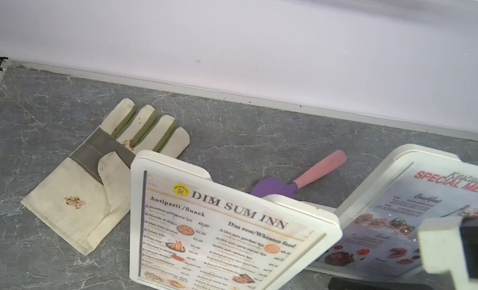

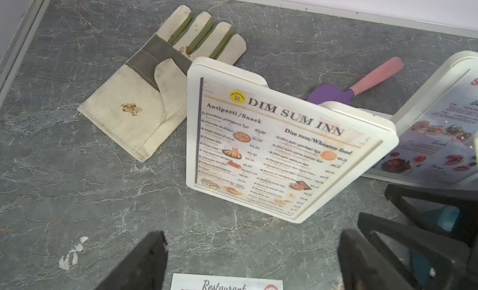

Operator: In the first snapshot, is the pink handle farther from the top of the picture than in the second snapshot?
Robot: yes
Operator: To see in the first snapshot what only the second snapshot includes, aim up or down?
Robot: down
